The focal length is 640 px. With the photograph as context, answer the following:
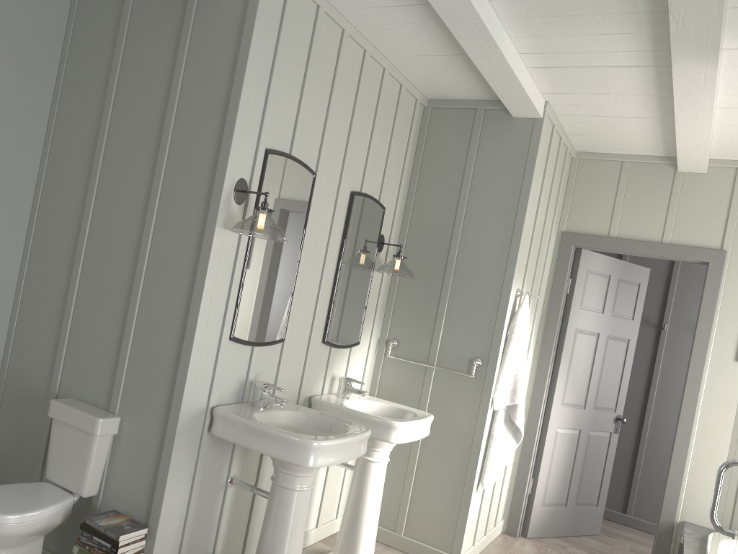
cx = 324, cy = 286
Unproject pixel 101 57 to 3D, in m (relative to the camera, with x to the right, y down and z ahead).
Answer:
(-1.05, -1.08, 3.00)

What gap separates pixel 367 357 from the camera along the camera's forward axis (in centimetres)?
394

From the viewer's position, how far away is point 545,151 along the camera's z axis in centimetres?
388

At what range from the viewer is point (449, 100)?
157 inches

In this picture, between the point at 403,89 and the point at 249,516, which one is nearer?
the point at 249,516

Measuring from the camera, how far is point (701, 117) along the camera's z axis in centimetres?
321

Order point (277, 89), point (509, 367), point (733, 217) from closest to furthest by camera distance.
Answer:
1. point (277, 89)
2. point (509, 367)
3. point (733, 217)

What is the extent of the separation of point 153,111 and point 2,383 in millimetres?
1526

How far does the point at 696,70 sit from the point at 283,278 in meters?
2.00

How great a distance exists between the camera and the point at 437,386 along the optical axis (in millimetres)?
3863

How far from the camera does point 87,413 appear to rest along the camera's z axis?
264cm

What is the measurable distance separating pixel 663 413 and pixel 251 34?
4631 millimetres

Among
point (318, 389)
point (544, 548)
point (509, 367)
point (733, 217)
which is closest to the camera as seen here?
point (318, 389)

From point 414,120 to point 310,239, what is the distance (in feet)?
4.18

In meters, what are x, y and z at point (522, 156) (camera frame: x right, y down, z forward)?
(1.16, -0.77, 3.74)

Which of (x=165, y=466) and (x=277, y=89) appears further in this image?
(x=277, y=89)

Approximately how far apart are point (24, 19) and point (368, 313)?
2.35 metres

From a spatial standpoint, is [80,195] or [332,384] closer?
[80,195]

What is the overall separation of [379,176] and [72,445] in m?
2.15

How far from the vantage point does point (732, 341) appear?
13.1 ft

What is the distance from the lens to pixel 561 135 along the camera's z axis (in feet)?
13.5

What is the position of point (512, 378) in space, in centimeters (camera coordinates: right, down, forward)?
(111, 54, 375)

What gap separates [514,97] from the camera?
3.45 m
